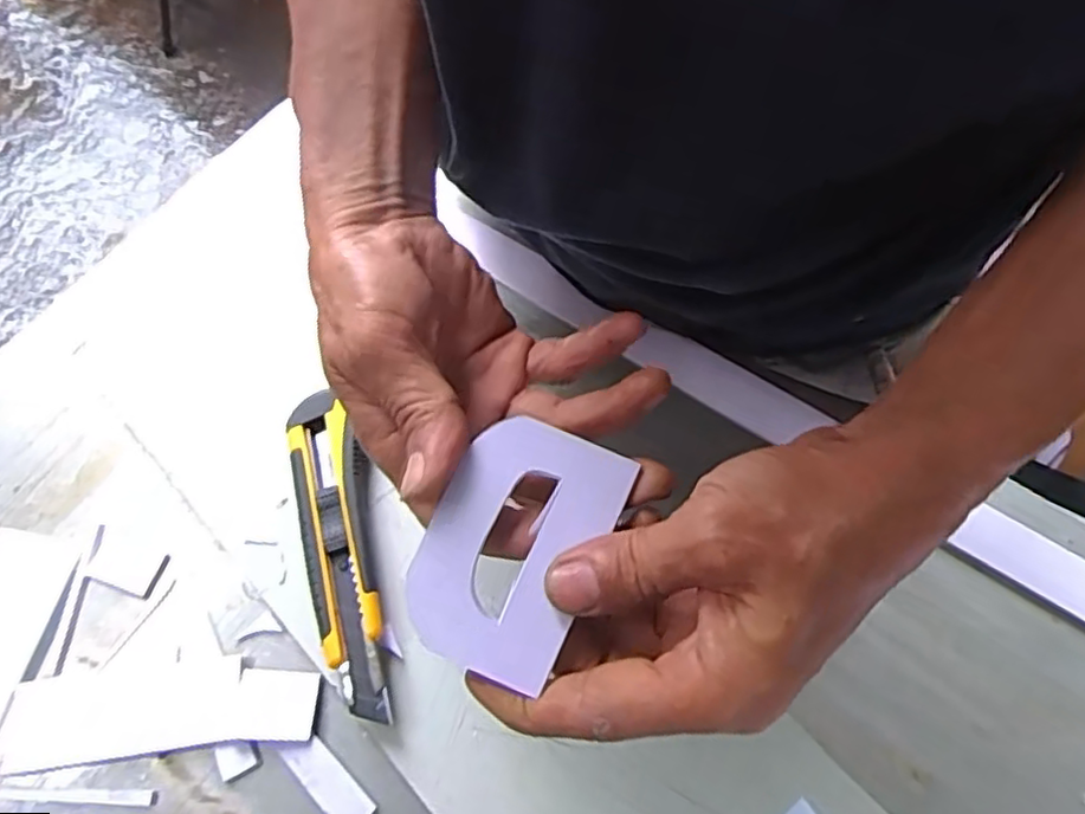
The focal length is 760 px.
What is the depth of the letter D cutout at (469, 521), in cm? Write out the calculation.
Edge pixels: (563, 430), (456, 667)
Real size across the view ≈ 8.7 cm
Size in the image = √((563 - 456)² + (667 - 430)²) = 260 px
Distance = focal length × real size / size in the image = 760 × 8.7 / 260 = 25.4 cm
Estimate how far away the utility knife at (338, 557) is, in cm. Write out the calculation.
Edge pixels: (319, 391), (365, 720)
Real size across the view ≈ 16.5 cm
Size in the image = √((365 - 319)² + (720 - 391)²) = 332 px
Distance = focal length × real size / size in the image = 760 × 16.5 / 332 = 37.8 cm
